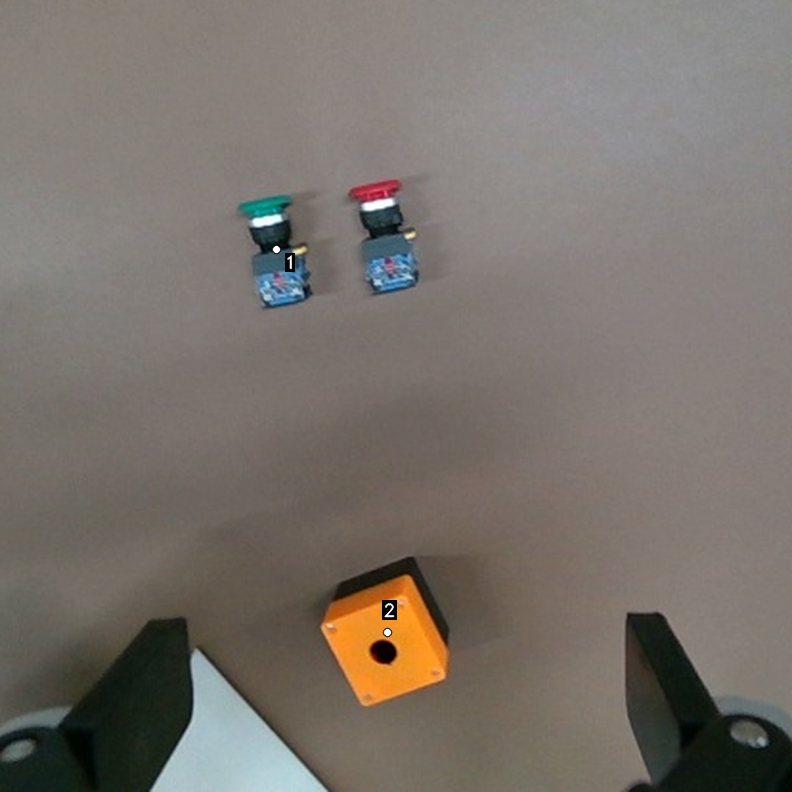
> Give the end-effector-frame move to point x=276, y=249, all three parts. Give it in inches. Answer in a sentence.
The fingertips need to go 4.7 in to the left, 3.8 in up and 15.7 in forward.
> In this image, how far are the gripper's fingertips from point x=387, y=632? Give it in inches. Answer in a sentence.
I estimate 16.9 in.
